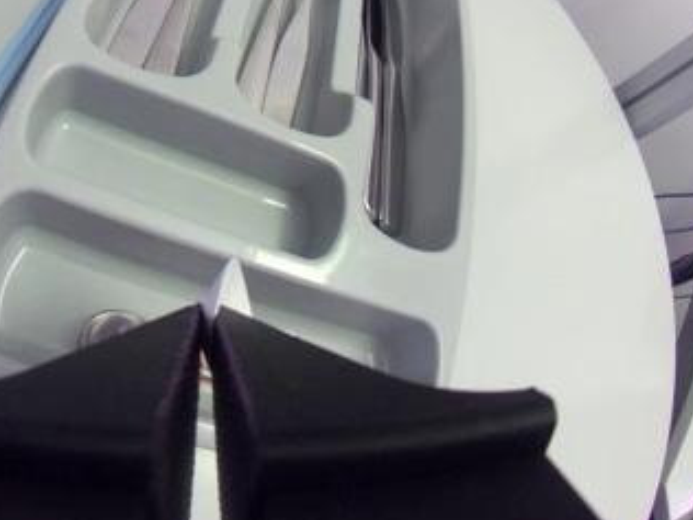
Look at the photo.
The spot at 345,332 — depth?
0.225 m

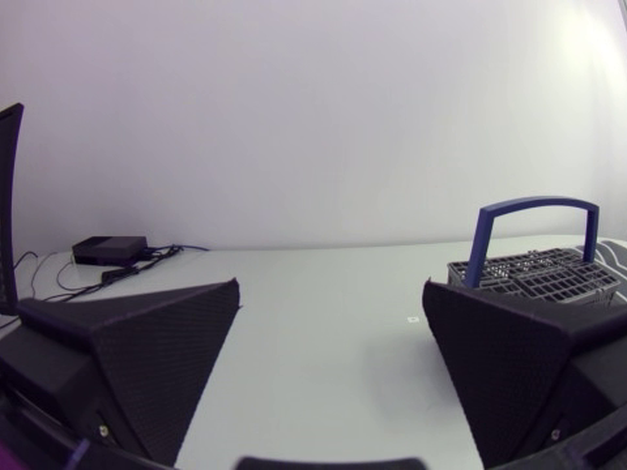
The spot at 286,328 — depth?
0.450 m

